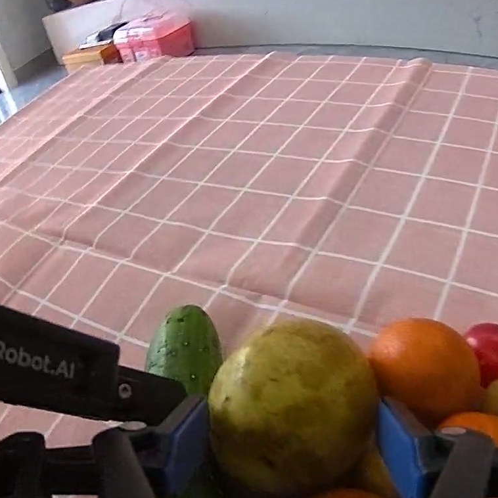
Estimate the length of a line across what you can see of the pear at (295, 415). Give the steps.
Physical size ≈ 6.1 cm
Edge pixels: (283, 320), (305, 495)
Size in the image = √((305 − 283)² + (495 − 320)²) = 176 px
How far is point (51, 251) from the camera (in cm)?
32.7
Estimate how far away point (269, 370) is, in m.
0.158
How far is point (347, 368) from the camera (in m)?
0.161
